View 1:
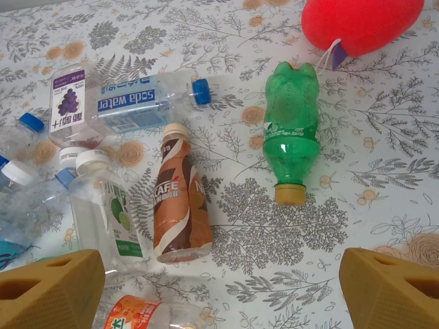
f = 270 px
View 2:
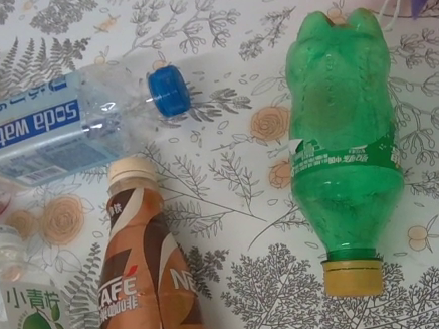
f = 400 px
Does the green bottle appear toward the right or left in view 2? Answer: right
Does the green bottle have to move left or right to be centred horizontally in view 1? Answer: left
